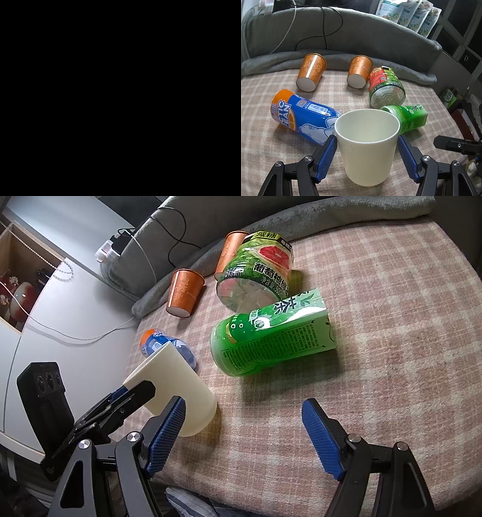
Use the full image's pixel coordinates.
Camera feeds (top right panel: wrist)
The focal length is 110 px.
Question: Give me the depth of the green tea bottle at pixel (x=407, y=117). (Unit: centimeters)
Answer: Estimated at 19.2 cm.

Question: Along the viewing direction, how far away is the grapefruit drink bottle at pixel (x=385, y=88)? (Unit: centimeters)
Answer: 21.9 cm.

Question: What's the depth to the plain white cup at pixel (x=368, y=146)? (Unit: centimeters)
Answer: Somewhere near 8.6 cm.

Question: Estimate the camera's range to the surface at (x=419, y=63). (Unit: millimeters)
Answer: The camera is 433 mm from the surface at (x=419, y=63).

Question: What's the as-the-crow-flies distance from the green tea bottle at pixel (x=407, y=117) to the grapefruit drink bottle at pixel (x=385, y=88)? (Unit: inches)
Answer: Close to 2.8 in.

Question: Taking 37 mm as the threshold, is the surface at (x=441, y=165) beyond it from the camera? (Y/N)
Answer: Y

